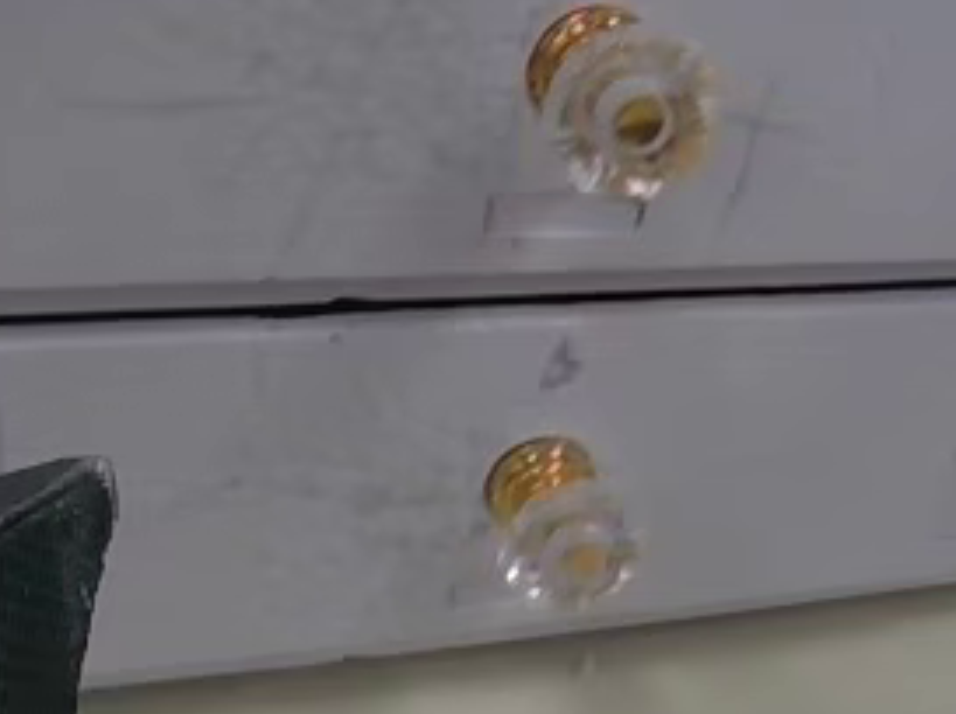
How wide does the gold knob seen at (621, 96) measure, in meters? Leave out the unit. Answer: 0.017
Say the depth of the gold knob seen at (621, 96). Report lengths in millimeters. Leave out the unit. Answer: 140
